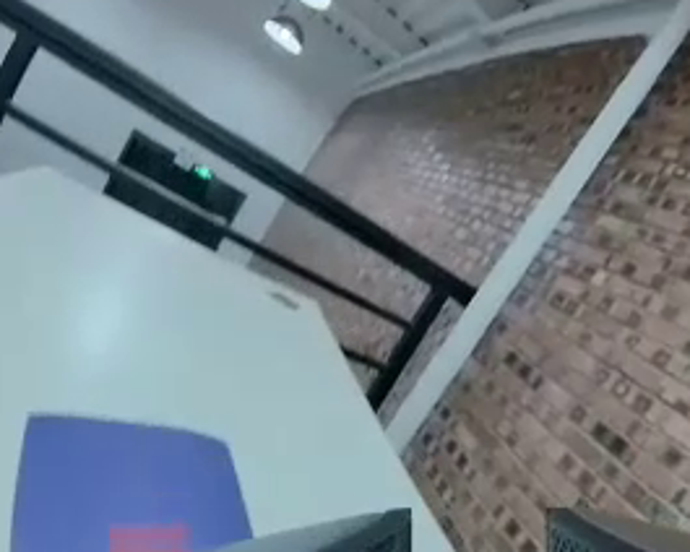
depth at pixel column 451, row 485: 114 centimetres
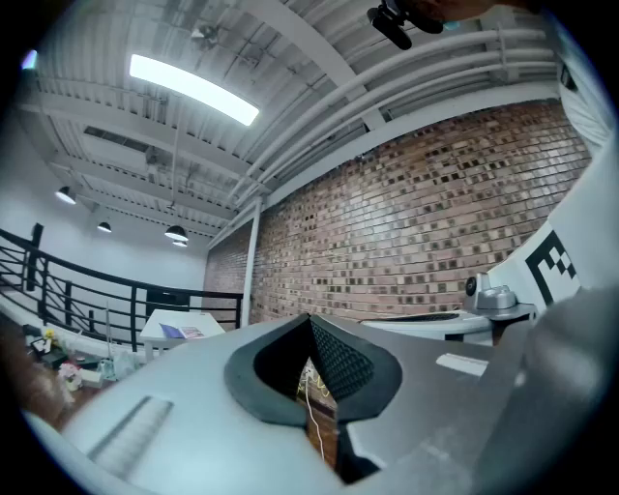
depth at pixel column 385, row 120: 107 centimetres
